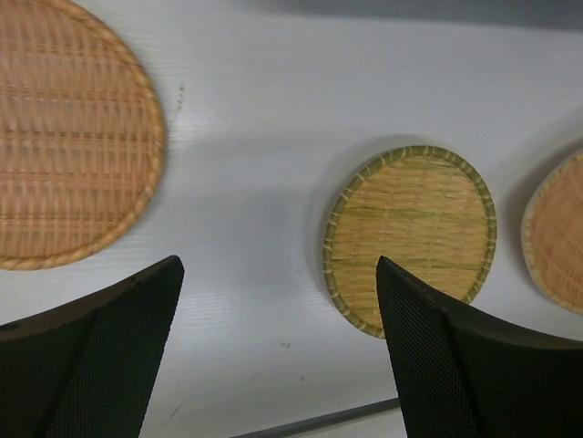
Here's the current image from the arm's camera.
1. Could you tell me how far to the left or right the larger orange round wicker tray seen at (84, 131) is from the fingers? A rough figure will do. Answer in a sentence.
The arm's lateral step to align the jaws with the larger orange round wicker tray seen at (84, 131) is 14 centimeters left.
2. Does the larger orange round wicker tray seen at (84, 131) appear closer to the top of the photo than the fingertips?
Yes.
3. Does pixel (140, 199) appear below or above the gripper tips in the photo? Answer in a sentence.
Pixel (140, 199) appears above the gripper tips in the photo.
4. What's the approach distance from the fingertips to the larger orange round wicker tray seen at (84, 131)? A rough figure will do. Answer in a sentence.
The axial distance from the jaws to the larger orange round wicker tray seen at (84, 131) is 12 centimeters.
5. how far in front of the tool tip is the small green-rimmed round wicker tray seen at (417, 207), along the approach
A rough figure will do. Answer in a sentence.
Ignoring sideways offset, the small green-rimmed round wicker tray seen at (417, 207) is ahead of the fingertips along the tool axis by 13 centimeters.
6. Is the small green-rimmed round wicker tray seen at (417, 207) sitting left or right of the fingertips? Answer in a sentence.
Relative to my fingers, the small green-rimmed round wicker tray seen at (417, 207) is on my right.
